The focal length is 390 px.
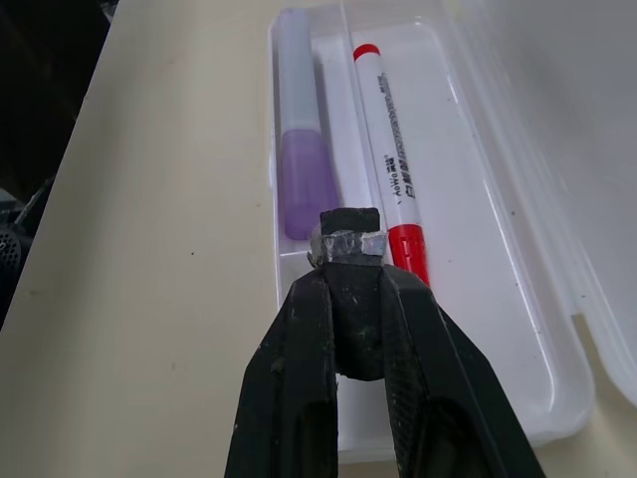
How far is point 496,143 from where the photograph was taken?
160mm

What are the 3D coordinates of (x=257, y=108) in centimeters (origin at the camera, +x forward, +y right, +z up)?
(18.9, -2.8, 6.4)

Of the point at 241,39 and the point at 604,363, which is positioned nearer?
the point at 604,363

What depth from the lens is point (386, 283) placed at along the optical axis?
0.086 m

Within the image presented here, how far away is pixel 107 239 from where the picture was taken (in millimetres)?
168

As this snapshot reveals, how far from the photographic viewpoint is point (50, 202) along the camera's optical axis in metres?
0.183

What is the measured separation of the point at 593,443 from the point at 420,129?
0.126 m

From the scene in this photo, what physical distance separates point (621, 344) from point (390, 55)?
0.153 m

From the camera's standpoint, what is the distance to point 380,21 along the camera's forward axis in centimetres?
20.1

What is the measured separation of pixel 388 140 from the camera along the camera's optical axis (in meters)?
0.154

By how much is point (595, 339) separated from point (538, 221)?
0.042 metres

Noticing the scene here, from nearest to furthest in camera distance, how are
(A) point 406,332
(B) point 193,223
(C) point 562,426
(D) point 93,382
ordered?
(A) point 406,332 < (C) point 562,426 < (D) point 93,382 < (B) point 193,223

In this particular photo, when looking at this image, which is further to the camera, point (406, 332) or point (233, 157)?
point (233, 157)

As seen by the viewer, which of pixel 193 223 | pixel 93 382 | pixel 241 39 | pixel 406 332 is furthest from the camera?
pixel 241 39

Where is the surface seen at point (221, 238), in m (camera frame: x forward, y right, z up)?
(0.160, -0.038, 0.001)

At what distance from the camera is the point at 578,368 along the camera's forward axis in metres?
0.120

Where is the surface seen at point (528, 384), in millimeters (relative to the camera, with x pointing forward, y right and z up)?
(121, 66, -45)

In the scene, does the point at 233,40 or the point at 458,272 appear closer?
the point at 458,272

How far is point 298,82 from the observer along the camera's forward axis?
16.3cm

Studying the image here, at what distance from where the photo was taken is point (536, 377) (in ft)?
0.398

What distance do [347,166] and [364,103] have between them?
28 millimetres

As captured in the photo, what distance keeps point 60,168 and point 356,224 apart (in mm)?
167

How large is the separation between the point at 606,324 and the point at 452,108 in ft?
0.339
